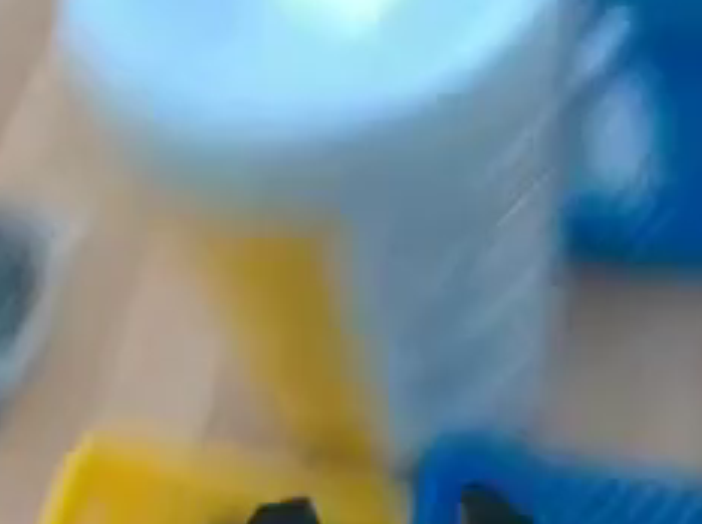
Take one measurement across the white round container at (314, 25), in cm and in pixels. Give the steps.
Physical size ≈ 9.2 cm
Edges: (97, 113), (552, 139)
Size in pixels = √((552 − 97)² + (139 − 113)²) = 456 px
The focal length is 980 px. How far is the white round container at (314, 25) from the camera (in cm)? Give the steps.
Depth = focal length × physical size ÷ size in pixels = 980 × 9.2 ÷ 456 = 19.8 cm
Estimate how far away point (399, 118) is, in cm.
17.4
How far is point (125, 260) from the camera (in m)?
0.430
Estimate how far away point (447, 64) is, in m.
0.175
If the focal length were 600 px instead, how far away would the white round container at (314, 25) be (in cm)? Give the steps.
Depth = focal length × physical size ÷ size in pixels = 600 × 9.2 ÷ 456 = 12.1 cm
